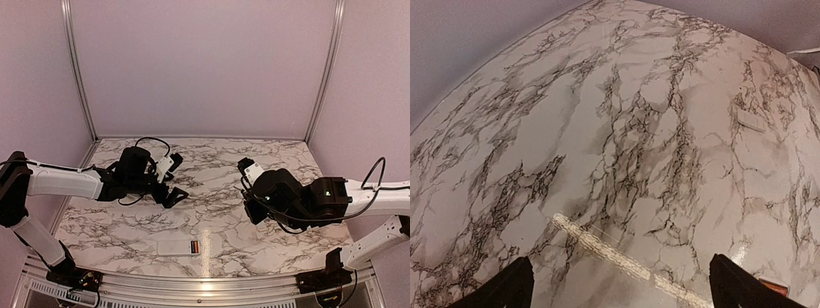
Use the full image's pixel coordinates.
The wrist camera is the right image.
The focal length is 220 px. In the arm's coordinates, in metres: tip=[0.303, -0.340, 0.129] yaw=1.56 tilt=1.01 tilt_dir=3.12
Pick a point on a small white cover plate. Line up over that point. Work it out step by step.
Small white cover plate: at (751, 120)
Going straight down, the gripper lands at: (620, 280)
Gap right in the image: about 0.205 m
Gap up in the image: about 0.203 m
Image right, in the arm's axes = (cos(yaw), sin(yaw)) = (cos(1.56), sin(1.56)) = (0.011, 1.000)
Image up, in the arm's axes = (-sin(yaw), cos(yaw)) = (-1.000, 0.011)
Move = gap right * image right + gap up * image up = 0.205 * (0.011, 1.000) + 0.203 * (-1.000, 0.011) = (-0.201, 0.207) m
New position = tip + move = (0.303, -0.340) + (-0.201, 0.207) = (0.102, -0.133) m
Length of the move = sqrt((-0.201)^2 + 0.207^2) = 0.289 m
Already lined up (within 0.02 m)? 0.289 >= 0.02, so no
